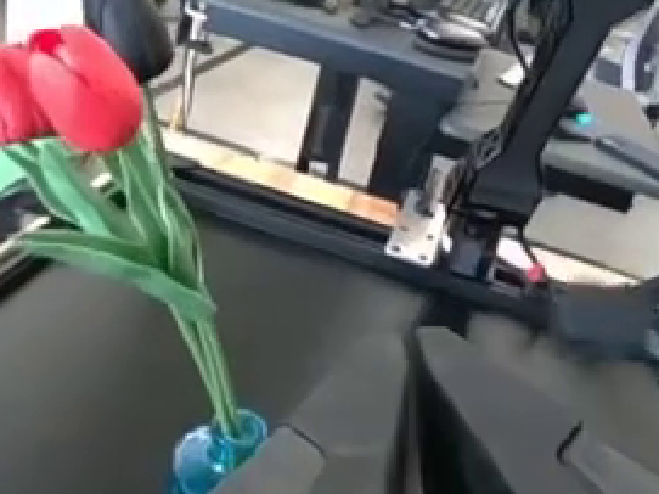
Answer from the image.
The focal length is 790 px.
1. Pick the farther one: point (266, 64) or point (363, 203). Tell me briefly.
Point (266, 64).
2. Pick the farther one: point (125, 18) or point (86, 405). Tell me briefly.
Point (86, 405).
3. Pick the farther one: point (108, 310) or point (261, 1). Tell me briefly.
Point (261, 1).
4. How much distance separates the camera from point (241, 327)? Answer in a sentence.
The depth is 67.7 centimetres.
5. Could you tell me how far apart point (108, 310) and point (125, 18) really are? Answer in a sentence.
They're about 40.0 centimetres apart.
